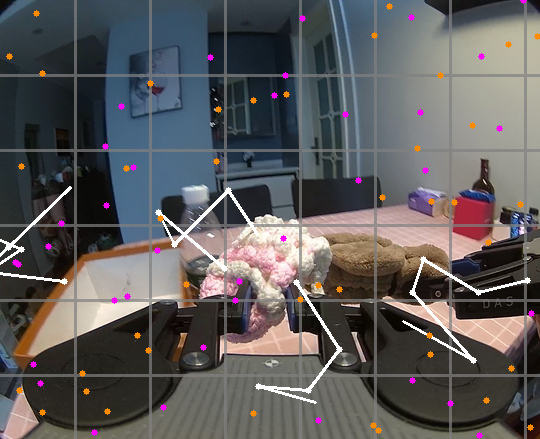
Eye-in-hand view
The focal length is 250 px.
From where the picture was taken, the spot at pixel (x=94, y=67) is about 2.1 m away.
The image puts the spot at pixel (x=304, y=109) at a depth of 2.1 m.
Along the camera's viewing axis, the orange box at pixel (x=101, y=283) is 0.4 m out.
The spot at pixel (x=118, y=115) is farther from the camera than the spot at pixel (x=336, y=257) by 1.5 m.
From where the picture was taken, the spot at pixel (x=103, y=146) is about 3.3 m away.
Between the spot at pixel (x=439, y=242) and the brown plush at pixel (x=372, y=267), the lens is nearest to the brown plush at pixel (x=372, y=267).
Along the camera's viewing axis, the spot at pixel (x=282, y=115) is 2.5 m out.
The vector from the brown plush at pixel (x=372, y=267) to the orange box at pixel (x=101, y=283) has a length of 0.5 m.
